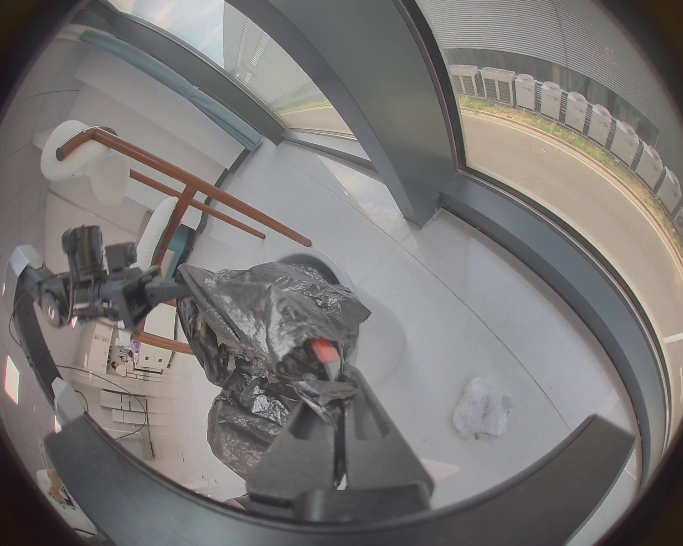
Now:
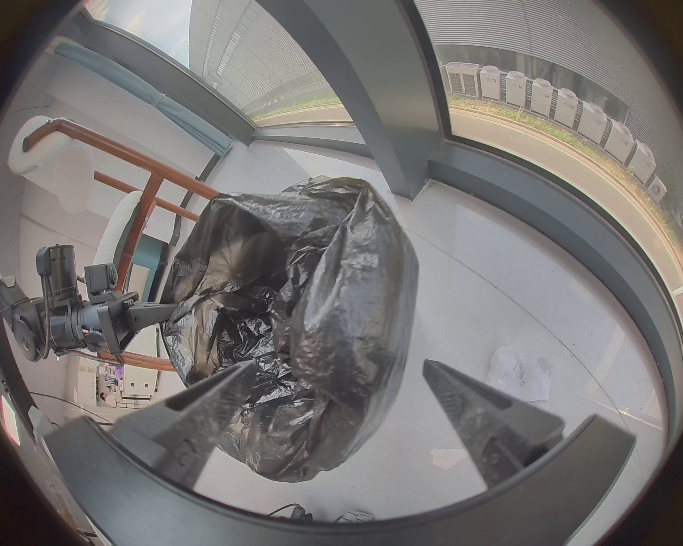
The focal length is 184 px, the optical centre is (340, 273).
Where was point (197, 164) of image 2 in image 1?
[228, 156]
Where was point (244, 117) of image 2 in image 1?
[274, 116]
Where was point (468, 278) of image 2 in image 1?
[459, 310]
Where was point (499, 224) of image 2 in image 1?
[499, 262]
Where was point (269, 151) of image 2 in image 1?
[297, 154]
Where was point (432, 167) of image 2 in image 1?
[443, 197]
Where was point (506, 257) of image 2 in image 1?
[499, 296]
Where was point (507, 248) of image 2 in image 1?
[502, 287]
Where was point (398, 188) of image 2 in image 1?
[409, 215]
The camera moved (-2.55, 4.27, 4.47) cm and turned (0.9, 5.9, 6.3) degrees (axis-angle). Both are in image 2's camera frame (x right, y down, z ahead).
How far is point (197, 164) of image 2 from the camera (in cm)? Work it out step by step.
Match in image 1: (228, 156)
Lens distortion: too large to triangulate
Depth ≈ 162.1 cm
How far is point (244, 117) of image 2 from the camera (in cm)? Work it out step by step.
Match in image 1: (274, 116)
Lens distortion: too large to triangulate
Depth ≈ 101.0 cm
